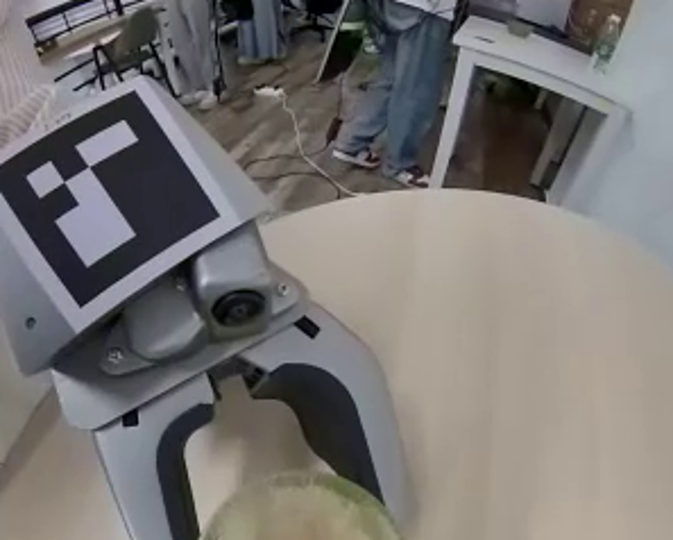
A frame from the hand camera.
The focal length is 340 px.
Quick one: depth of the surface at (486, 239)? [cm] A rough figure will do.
37 cm
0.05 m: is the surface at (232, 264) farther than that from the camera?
yes
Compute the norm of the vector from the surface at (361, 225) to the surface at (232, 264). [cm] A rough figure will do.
27 cm
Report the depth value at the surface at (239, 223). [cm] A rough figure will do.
11 cm
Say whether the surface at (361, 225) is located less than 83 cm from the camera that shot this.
yes
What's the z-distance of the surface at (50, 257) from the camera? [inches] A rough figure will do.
3 in
